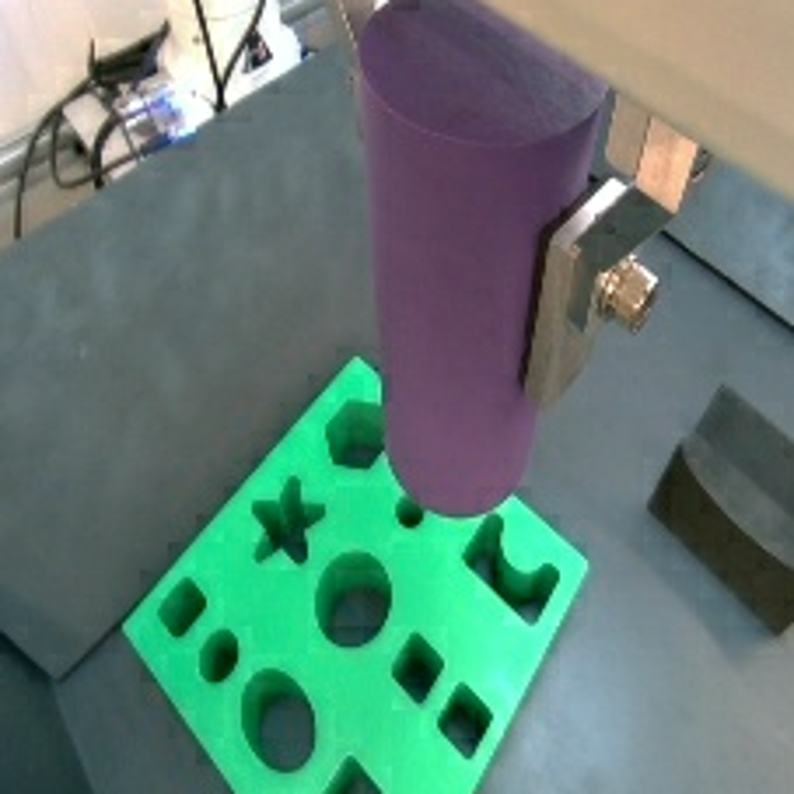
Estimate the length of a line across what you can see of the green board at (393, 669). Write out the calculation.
Real size: about 23.1 cm
Edge pixels: (219, 516), (492, 756)
Size in pixels = sqrt((492 - 219)^2 + (756 - 516)^2) = 363 px
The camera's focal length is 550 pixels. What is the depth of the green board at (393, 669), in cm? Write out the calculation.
Distance from the camera = focal length * real size / size in pixels = 550 * 23.1 / 363 = 35.0 cm
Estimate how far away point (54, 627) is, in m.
0.391
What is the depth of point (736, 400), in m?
0.477
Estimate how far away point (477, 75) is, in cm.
10.5
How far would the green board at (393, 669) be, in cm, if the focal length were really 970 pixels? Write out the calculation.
Distance from the camera = focal length * real size / size in pixels = 970 * 23.1 / 363 = 61.7 cm
